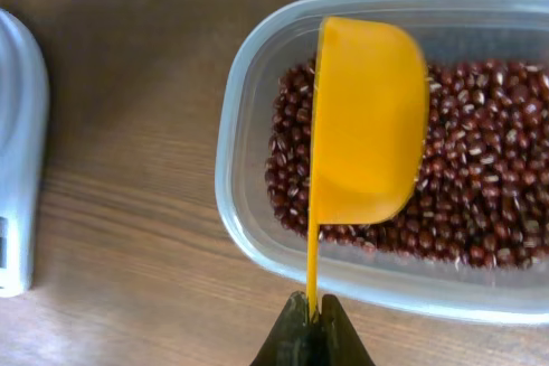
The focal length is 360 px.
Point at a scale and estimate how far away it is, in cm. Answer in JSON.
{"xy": [5, 72], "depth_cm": 25.7}
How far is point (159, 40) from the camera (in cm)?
26.4
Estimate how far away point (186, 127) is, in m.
0.253
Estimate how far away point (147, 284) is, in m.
0.255
